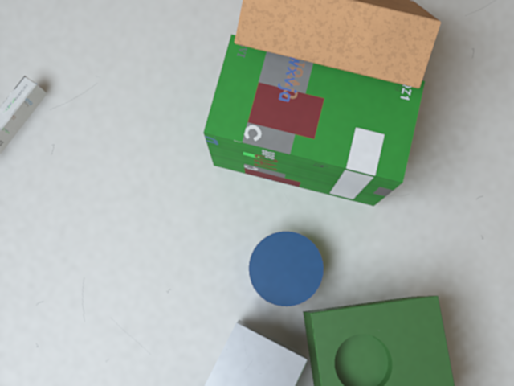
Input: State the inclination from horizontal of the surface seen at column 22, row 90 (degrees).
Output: 1
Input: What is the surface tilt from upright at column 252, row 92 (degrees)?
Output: 90
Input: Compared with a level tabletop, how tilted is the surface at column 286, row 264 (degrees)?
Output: 0
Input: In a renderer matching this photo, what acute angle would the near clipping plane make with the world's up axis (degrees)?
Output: 80
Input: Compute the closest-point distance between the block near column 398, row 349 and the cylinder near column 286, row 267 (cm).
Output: 0.6
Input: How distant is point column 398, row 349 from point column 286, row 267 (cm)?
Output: 7.8
